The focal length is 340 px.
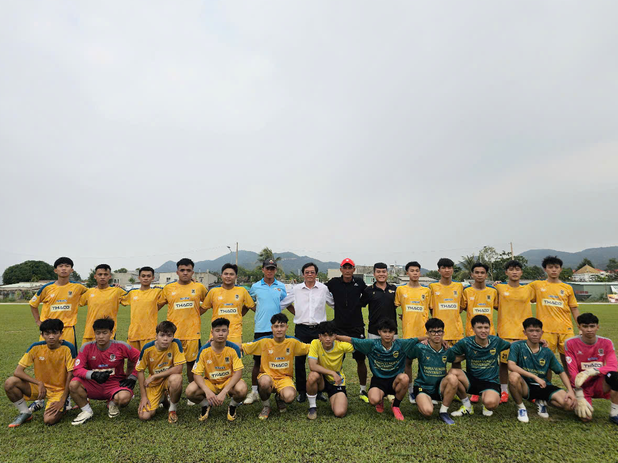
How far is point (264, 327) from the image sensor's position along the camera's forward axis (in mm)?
5172

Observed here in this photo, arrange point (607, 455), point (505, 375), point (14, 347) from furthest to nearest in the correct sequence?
point (14, 347)
point (505, 375)
point (607, 455)

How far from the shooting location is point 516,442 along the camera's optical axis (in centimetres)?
351

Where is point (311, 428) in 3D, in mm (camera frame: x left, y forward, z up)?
(-24, 3879, -2216)

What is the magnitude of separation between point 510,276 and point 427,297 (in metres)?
1.22

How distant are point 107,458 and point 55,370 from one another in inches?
75.0

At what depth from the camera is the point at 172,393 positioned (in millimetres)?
4228

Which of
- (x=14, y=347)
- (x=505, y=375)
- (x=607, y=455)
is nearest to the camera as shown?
(x=607, y=455)

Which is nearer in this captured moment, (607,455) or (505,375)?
(607,455)

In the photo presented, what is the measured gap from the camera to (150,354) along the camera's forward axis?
4612 millimetres

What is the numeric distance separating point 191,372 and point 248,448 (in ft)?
7.21

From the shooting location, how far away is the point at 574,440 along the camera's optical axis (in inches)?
139

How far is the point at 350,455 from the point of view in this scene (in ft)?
10.7

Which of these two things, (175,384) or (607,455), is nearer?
(607,455)

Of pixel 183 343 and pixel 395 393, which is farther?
pixel 183 343

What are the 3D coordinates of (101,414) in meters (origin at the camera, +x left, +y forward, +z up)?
(2.63, 4.38, -2.33)

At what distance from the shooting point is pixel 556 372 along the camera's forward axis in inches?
172

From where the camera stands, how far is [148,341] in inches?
204

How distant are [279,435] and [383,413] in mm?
1400

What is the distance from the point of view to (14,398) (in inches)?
165

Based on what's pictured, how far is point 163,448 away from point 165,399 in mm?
1243

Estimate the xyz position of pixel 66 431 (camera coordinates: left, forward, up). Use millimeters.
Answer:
(2694, 3852, -2232)

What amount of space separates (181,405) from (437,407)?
3.44 metres
